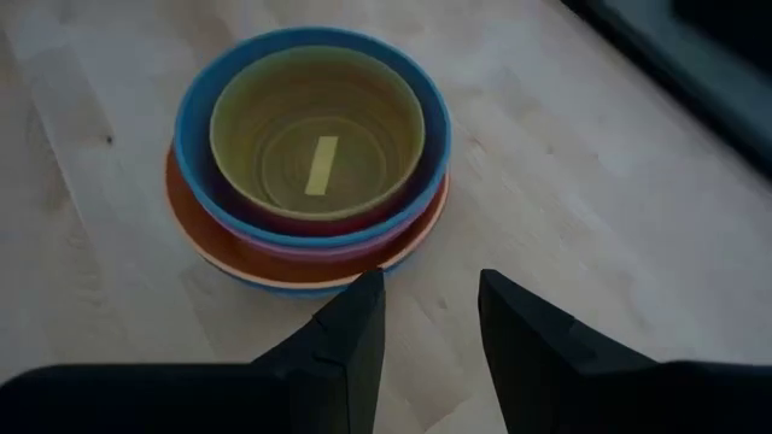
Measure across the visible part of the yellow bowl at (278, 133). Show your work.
Physical size ~ 12.3 cm
Opposite edges: (210, 133), (423, 133)
Apparent size = 423 - 210 = 213 px
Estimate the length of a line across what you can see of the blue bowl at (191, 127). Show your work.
Physical size ~ 15.3 cm
Opposite edges: (175, 137), (450, 137)
Apparent size = 450 - 175 = 275 px
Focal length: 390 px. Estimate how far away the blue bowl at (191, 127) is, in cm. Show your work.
Distance from the camera = focal length * physical size / apparent size = 390 * 15.3 / 275 = 21.7 cm
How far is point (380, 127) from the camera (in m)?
0.26
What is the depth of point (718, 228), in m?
0.33
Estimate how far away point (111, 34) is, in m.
0.37
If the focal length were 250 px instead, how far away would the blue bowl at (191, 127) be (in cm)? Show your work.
Distance from the camera = focal length * physical size / apparent size = 250 * 15.3 / 275 = 13.9 cm
